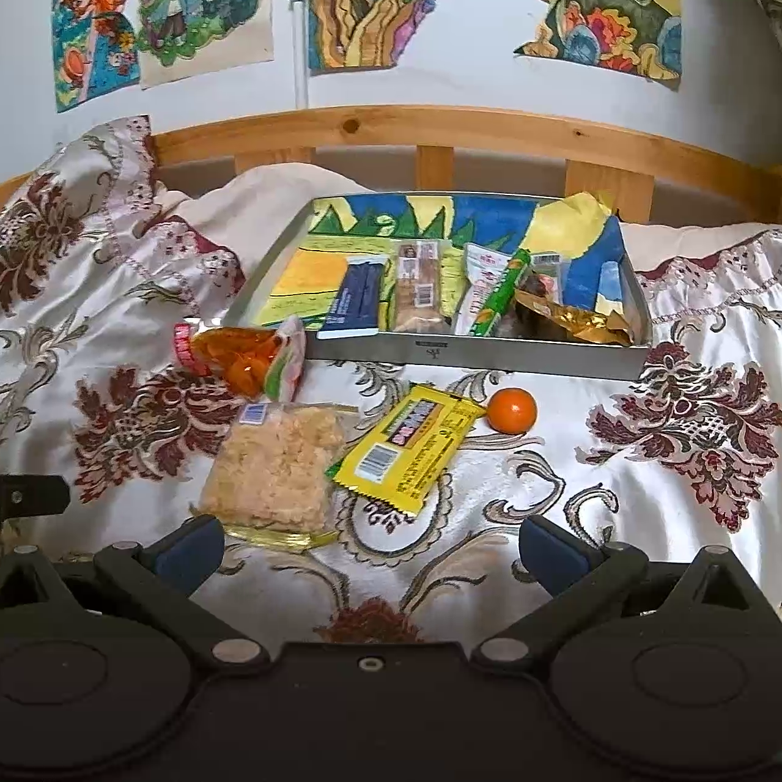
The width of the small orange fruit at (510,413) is 33 millimeters.
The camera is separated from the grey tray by 307 millimeters.
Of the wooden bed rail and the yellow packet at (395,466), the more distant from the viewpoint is the wooden bed rail.
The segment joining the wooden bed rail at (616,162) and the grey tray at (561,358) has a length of 327 millimeters.
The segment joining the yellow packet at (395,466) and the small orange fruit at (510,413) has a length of 84 millimeters.
